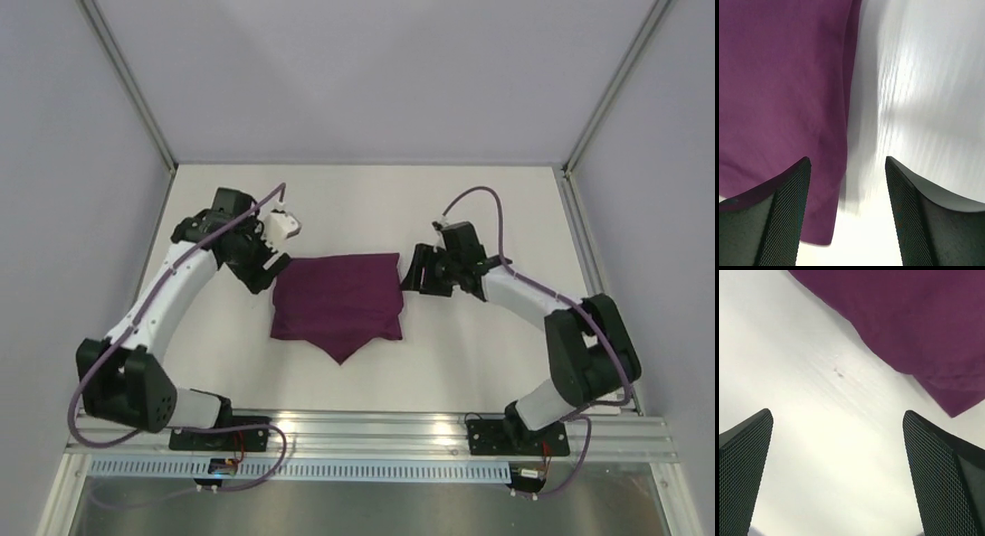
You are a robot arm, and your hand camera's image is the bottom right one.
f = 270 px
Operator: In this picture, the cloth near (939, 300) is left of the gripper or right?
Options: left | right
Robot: right
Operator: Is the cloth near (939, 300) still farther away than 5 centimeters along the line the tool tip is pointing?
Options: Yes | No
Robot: Yes
